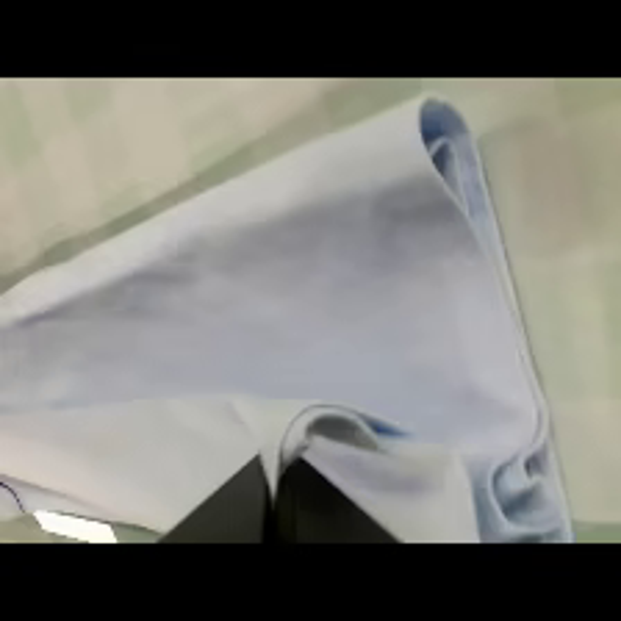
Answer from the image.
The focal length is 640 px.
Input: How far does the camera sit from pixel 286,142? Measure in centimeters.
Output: 25.1 centimeters
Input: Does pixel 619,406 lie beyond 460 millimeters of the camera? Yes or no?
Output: No
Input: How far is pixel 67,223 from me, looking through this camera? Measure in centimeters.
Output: 37.1 centimeters
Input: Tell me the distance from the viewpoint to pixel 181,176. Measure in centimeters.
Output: 29.6 centimeters
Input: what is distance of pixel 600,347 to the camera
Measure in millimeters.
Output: 198 millimeters
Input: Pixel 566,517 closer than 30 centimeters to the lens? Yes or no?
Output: Yes
